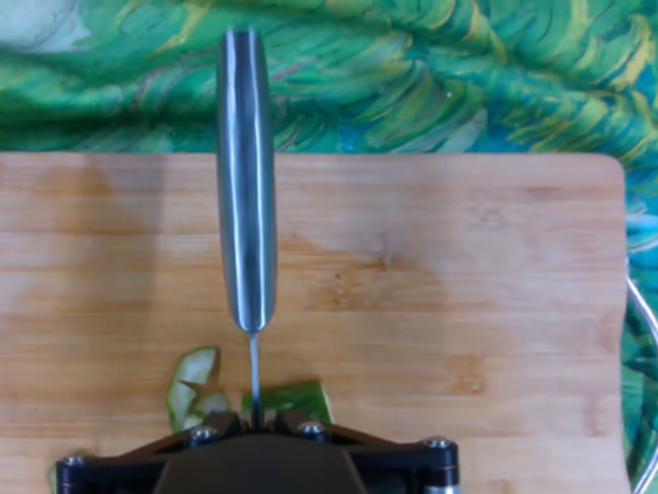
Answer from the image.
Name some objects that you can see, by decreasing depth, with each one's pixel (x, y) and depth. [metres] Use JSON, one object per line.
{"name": "green cucumber piece", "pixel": [311, 397], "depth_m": 0.303}
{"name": "green cucumber piece", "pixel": [218, 401], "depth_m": 0.303}
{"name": "green cucumber piece", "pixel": [195, 369], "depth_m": 0.303}

